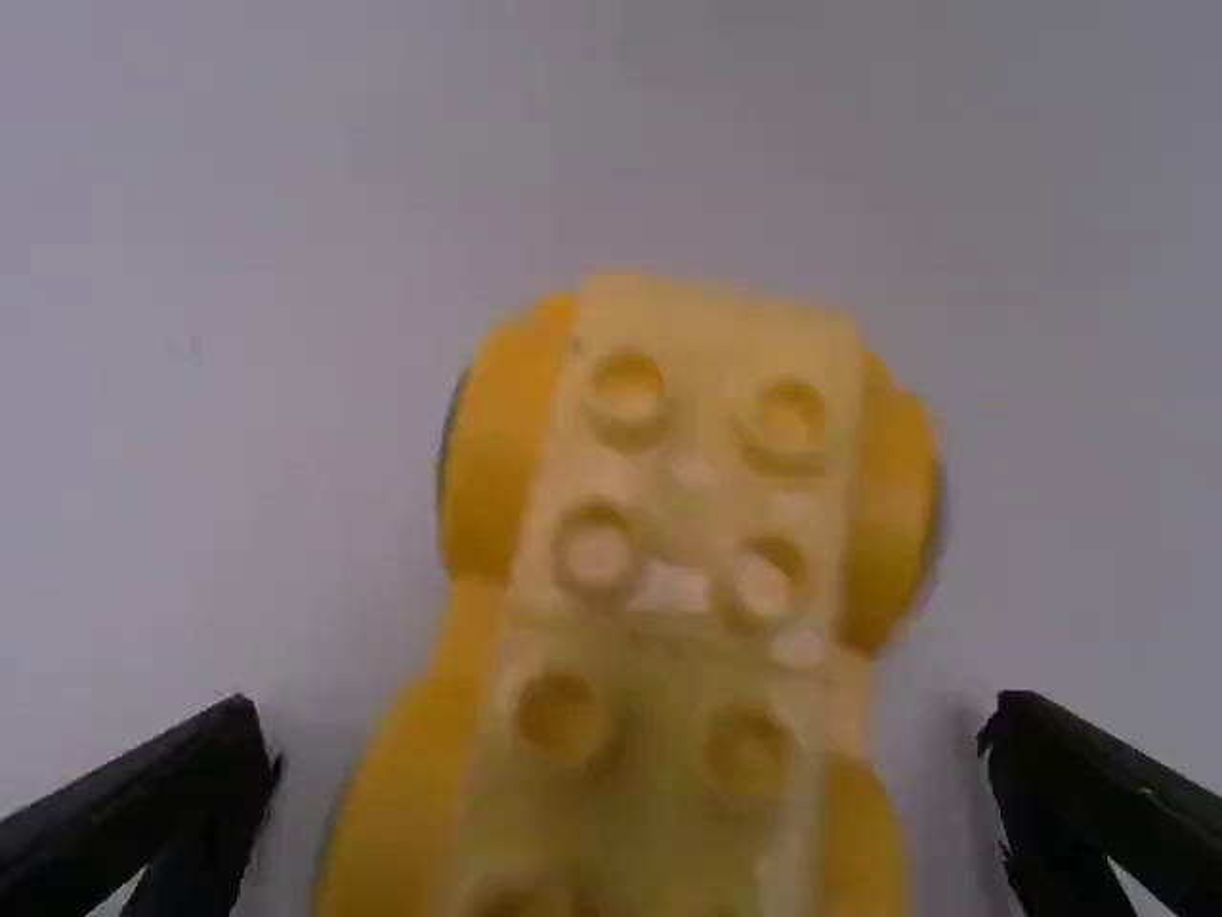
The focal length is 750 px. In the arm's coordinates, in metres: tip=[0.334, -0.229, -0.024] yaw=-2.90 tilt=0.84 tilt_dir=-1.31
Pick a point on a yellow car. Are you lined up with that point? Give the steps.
Yellow car: pixel (671, 490)
Spot straight below the gripper: (631, 736)
Gap right in the picture ≈ 0.005 m
Gap up in the picture ≈ 0.024 m
Picture right, in the arm's axes = (cos(yaw), sin(yaw)) = (cos(-2.90), sin(-2.90)) = (-0.971, -0.239)
Picture up, in the arm's axes = (-sin(yaw), cos(yaw)) = (0.239, -0.971)
Move = gap right × picture right + gap up × picture up = 0.005 × (-0.971, -0.239) + 0.024 × (0.239, -0.971) = (0.001, -0.024) m
Target = tip + move = (0.334, -0.229) + (0.001, -0.024) = (0.335, -0.253) m
Length of the move = √(0.001² + (-0.024)²) = 0.024 m
Lined up (within 0.02 m)? 0.024 ≥ 0.02, so no
